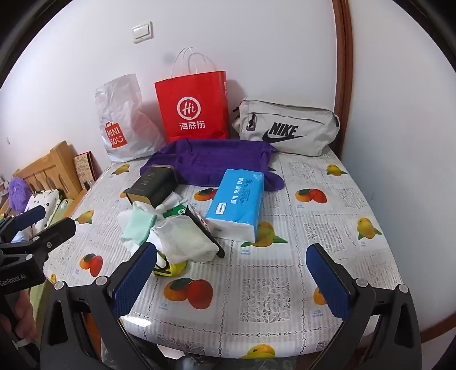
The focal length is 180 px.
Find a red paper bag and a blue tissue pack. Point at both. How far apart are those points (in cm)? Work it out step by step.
Red paper bag: pixel (192, 102), depth ≈ 51.7 cm
Blue tissue pack: pixel (233, 213), depth ≈ 30.1 cm
Offset across the image ≈ 36.5 cm
Depth offset = 51.7 - 30.1 = 21.6 cm
Straight-line distance = √(offset across the image² + depth offset²) = √(36.5² + 21.6²) = 42.4 cm
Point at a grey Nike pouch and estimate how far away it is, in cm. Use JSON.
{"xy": [298, 127], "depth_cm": 51.3}
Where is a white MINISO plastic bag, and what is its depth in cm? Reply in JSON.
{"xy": [130, 136], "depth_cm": 51.4}
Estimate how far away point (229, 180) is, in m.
0.373
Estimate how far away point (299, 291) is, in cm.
23.5
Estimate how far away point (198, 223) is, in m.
0.332
